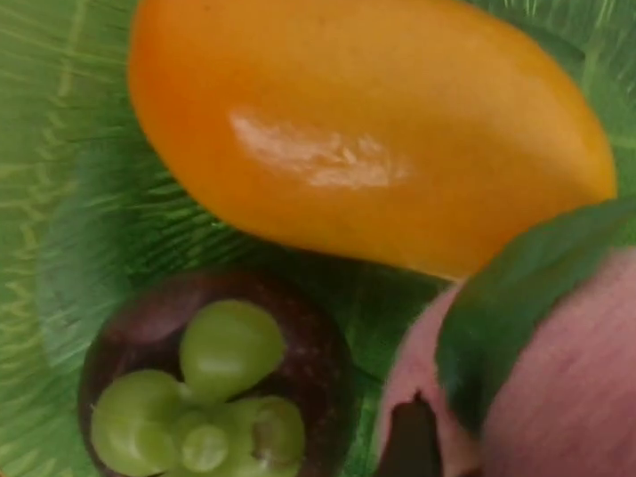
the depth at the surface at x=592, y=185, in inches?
About 6.5 in from the camera.
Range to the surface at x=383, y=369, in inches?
I'd estimate 8.3 in.
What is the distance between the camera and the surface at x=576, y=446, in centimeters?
About 11.0 cm from the camera.
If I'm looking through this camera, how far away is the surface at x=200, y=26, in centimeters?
Roughly 15.7 cm from the viewpoint.
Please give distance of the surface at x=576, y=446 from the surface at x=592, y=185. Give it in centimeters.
About 7.1 cm, straight-line.
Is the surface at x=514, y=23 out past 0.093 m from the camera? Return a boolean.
true
